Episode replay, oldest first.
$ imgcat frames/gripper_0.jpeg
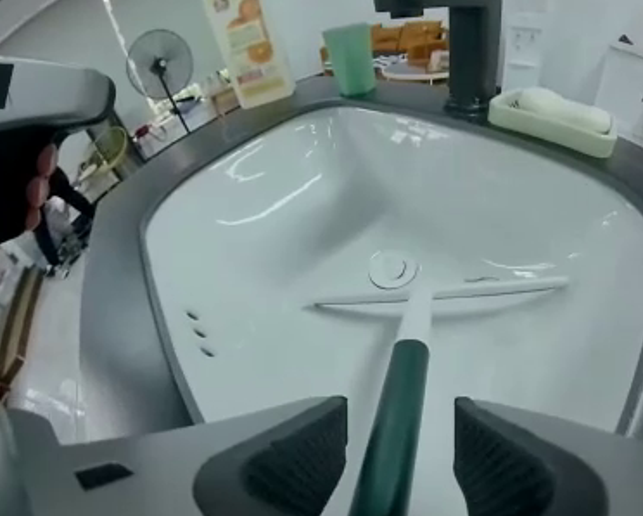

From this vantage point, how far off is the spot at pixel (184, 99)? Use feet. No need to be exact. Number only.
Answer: 11
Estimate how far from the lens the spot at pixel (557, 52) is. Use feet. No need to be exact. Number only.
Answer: 5
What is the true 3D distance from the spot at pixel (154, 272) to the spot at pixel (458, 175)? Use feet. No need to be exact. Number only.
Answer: 1
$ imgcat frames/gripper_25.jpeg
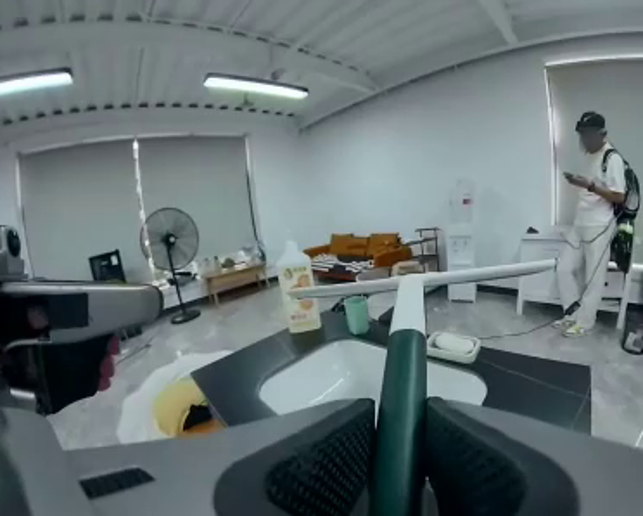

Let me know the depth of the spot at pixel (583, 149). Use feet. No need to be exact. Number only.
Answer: 4
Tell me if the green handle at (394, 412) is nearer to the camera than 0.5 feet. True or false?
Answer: true
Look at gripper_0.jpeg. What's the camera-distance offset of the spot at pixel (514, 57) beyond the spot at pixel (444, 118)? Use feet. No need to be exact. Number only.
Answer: 4
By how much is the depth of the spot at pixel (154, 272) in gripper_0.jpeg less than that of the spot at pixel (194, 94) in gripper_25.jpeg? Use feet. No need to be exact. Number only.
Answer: 11
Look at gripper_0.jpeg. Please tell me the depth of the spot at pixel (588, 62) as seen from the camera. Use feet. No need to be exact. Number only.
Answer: 4
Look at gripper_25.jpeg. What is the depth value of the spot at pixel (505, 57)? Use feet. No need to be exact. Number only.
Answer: 7
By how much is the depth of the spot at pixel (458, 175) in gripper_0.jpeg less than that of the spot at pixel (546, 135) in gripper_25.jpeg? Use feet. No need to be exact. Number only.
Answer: 6
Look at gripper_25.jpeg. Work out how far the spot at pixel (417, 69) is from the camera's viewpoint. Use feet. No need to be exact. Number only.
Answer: 10
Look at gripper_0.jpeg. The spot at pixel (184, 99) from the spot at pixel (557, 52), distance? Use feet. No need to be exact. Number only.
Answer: 14
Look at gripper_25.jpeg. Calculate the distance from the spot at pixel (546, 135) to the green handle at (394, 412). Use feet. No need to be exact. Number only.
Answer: 11
